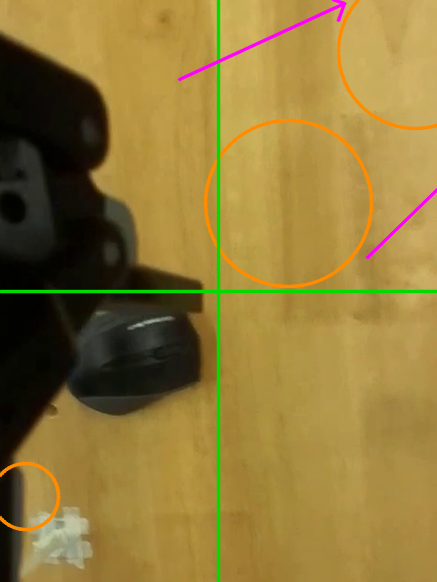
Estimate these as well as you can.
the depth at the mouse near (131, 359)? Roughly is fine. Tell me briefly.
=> The mouse near (131, 359) sits about 47 centimetres away.
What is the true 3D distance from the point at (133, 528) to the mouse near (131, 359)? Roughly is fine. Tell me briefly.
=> 13 centimetres or so.
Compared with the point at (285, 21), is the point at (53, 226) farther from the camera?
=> nope
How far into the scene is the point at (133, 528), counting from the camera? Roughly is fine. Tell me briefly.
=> The depth is 51 centimetres.
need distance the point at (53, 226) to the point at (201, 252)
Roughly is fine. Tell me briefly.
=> ~37 centimetres
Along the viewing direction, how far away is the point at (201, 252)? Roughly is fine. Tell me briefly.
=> Around 48 centimetres.
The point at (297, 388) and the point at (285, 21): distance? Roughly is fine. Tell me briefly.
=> About 24 centimetres apart.
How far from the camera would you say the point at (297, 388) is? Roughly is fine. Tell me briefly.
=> The camera is 47 centimetres from the point at (297, 388).
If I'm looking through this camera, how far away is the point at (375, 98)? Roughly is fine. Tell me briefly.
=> Roughly 45 centimetres.
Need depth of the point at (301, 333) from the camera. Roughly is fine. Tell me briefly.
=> 47 centimetres.
